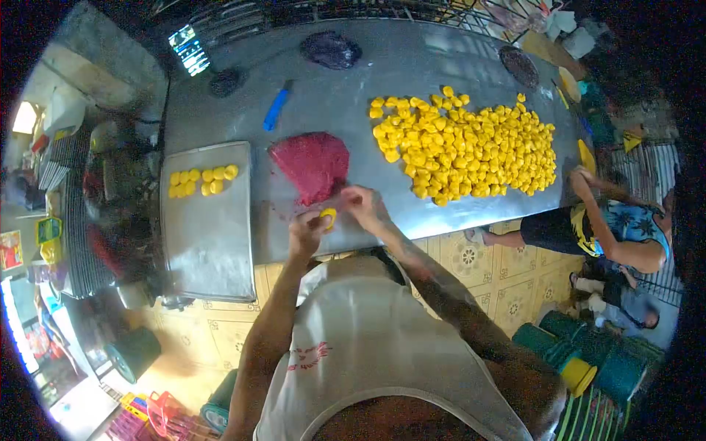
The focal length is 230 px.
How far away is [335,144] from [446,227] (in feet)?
1.32

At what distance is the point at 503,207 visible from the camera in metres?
0.62

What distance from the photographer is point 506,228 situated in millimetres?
1394

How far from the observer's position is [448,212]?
612mm

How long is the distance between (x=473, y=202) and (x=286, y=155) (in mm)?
560

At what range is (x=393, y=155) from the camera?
59.0 centimetres

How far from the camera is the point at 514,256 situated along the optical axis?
1385 mm

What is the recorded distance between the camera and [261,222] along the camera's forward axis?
58.9 cm

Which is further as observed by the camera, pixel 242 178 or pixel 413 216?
pixel 413 216

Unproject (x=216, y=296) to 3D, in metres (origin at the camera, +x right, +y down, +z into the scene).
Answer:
(-0.396, 0.227, 0.601)

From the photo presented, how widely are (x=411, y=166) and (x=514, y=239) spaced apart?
4.749 feet

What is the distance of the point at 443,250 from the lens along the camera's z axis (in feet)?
4.60

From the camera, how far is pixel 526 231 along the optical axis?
0.91 metres

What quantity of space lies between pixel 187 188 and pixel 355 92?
0.56 meters

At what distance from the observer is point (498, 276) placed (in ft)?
4.60

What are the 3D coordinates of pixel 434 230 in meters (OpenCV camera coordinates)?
(0.269, 0.017, 0.633)

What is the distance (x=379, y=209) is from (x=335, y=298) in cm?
21.2

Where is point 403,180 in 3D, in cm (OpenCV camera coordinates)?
(16.3, -12.1, 59.9)

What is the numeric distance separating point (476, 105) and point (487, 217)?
37.1 cm
